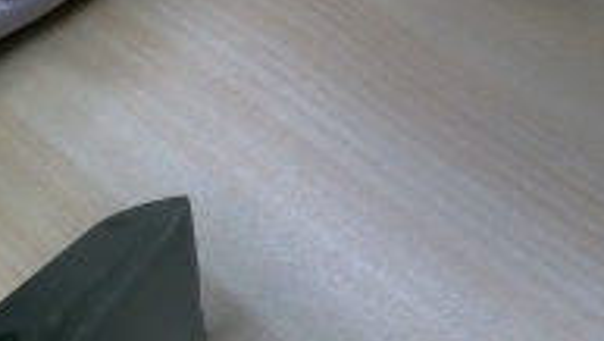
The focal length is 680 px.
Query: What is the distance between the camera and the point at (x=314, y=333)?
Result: About 10.1 cm from the camera.
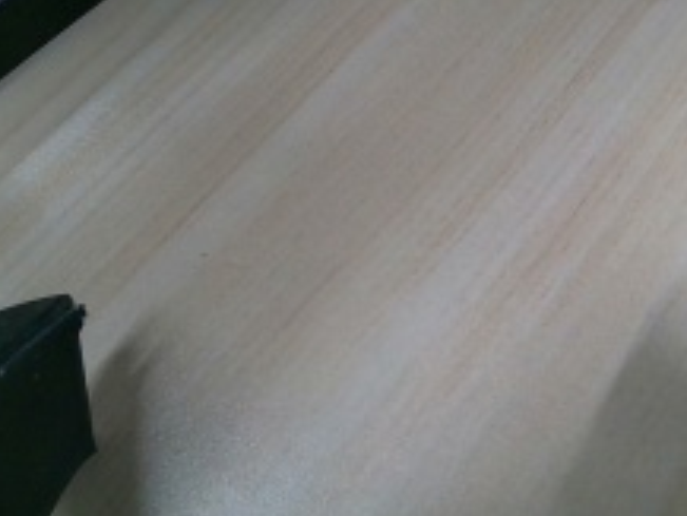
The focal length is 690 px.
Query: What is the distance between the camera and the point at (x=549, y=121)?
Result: About 12.4 cm from the camera.
